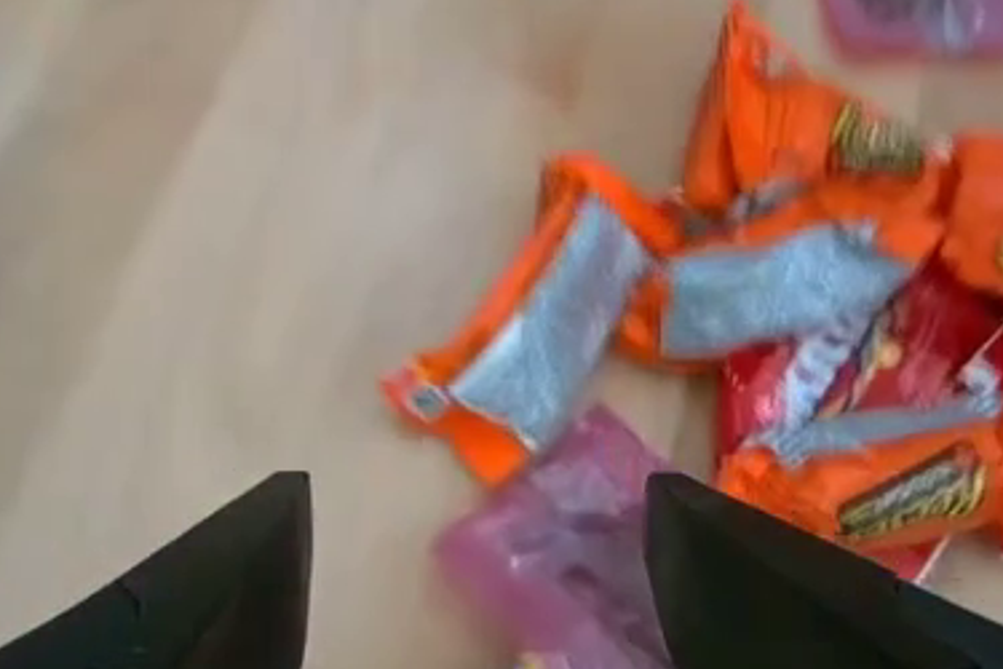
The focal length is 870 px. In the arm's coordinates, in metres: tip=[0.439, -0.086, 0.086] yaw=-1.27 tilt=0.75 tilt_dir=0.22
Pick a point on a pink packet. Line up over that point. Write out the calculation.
Pink packet: pixel (546, 547)
Where the gripper would land: (432, 605)
Error right in the picture ≈ 0.025 m
Error up in the picture ≈ 0.012 m
Picture right, in the arm's axes = (cos(yaw), sin(yaw)) = (cos(-1.27), sin(-1.27)) = (0.296, -0.955)
Picture up, in the arm's axes = (-sin(yaw), cos(yaw)) = (0.955, 0.296)
Move = error right · picture right + error up · picture up = 0.025 · (0.296, -0.955) + 0.012 · (0.955, 0.296) = (0.019, -0.020) m
Target = tip + move = (0.439, -0.086) + (0.019, -0.020) = (0.458, -0.106) m
Length of the move = √(0.019² + (-0.020)²) = 0.028 m
Lined up before moving (within 0.02 m)? 0.028 ≥ 0.02, so no
